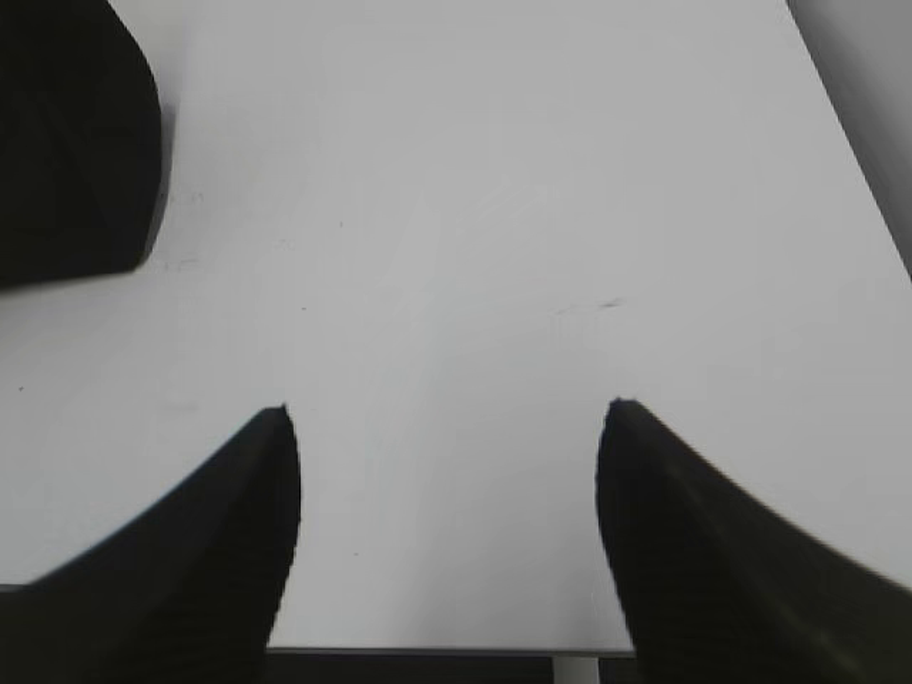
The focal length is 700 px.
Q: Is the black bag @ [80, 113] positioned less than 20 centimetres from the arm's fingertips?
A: no
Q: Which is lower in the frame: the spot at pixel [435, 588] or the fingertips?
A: the spot at pixel [435, 588]
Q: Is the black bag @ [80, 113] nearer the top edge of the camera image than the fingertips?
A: yes
